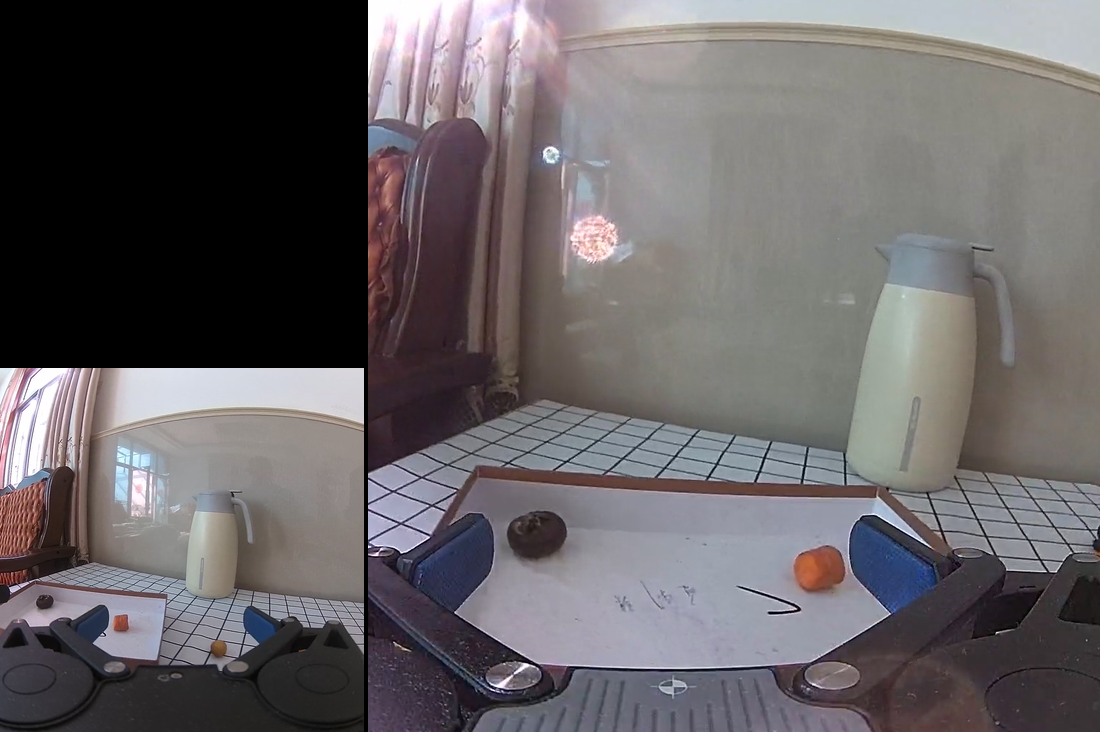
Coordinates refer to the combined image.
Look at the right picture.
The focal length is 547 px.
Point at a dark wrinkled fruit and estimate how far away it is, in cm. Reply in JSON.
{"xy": [537, 532], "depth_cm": 35.6}
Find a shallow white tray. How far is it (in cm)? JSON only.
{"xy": [674, 494], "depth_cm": 41.1}
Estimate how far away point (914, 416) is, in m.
0.521
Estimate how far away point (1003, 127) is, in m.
0.557
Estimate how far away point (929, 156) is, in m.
0.597
